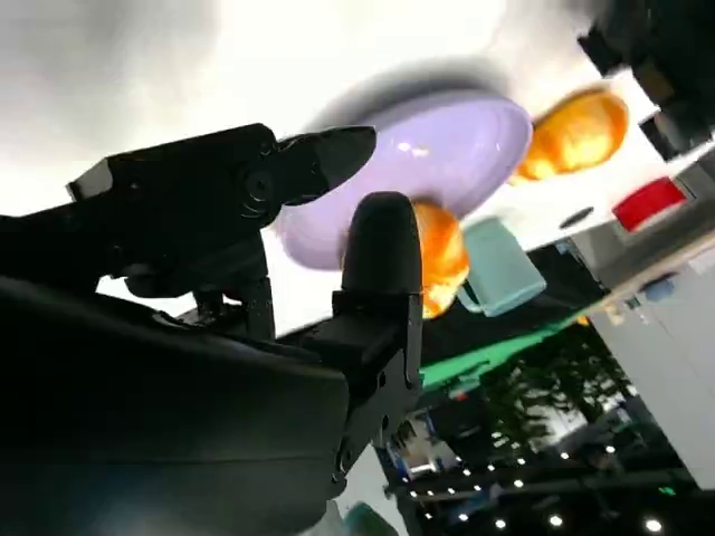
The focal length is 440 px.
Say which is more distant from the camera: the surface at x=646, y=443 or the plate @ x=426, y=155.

surface at x=646, y=443

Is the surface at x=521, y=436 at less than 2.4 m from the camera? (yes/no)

no

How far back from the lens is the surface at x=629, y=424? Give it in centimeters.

377.3

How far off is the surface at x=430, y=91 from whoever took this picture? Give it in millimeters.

263

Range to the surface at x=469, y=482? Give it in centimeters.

445.4

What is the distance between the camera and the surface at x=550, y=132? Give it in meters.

0.343

